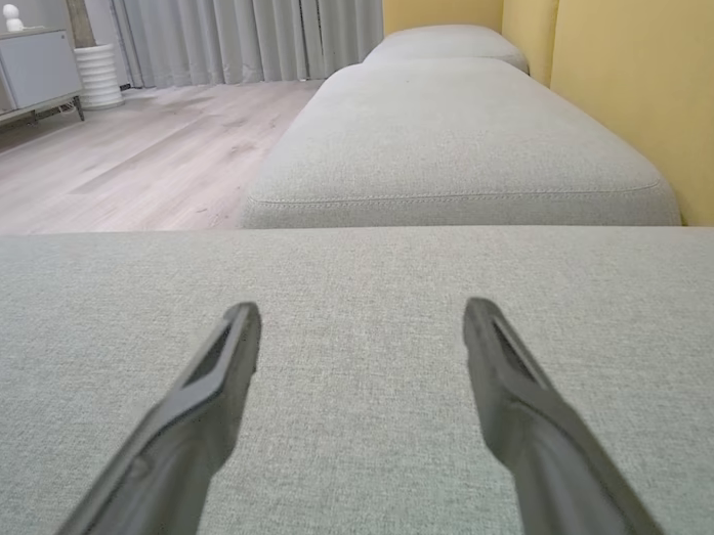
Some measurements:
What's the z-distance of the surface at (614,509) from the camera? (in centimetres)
6.2
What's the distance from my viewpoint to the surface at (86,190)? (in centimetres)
177.5
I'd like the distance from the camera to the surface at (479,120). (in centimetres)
78.0
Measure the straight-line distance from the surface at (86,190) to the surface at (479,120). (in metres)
1.518
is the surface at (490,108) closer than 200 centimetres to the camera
yep
